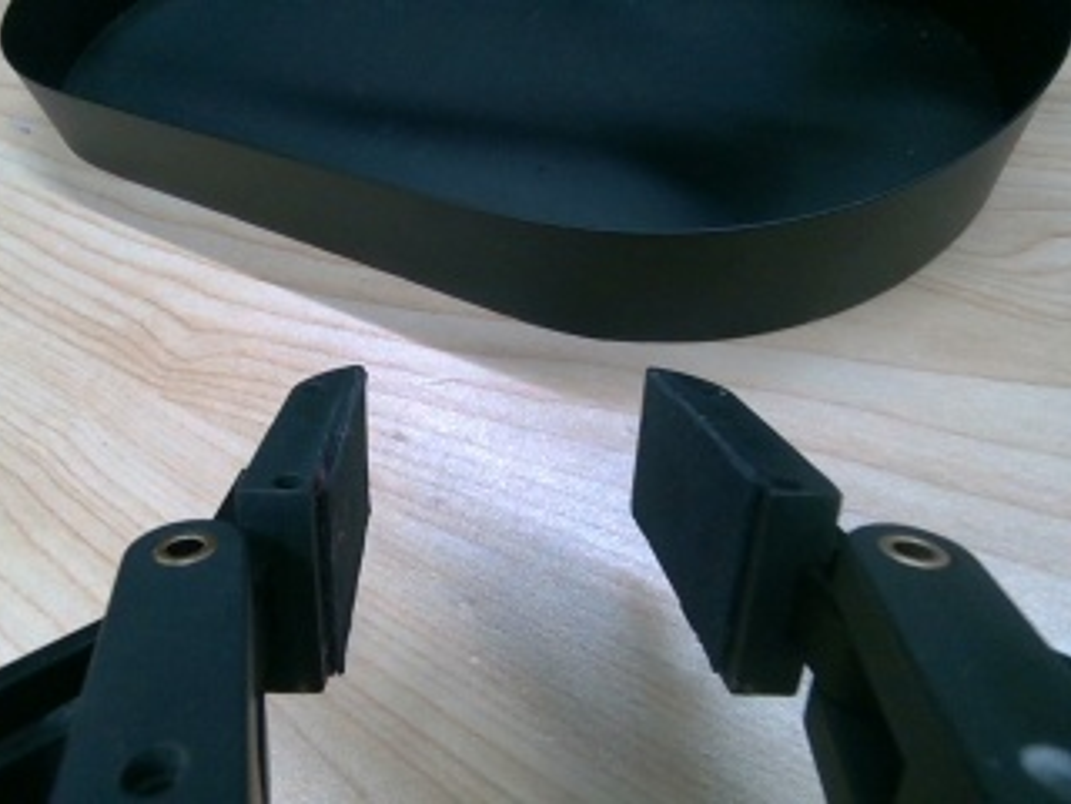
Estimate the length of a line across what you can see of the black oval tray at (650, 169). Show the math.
True span ≈ 21.8 cm
Edge pixels: (108, 169), (999, 169)
Span in pixels = 999 − 108 = 891 px
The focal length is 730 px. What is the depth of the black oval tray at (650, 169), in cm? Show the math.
Depth = focal length × true span / span in pixels = 730 × 21.8 / 891 = 17.9 cm
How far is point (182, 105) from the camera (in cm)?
23.3
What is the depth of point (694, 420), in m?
0.09
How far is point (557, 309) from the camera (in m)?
0.15
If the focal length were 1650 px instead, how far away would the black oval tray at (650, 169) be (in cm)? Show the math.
Depth = focal length × true span / span in pixels = 1650 × 21.8 / 891 = 40.4 cm
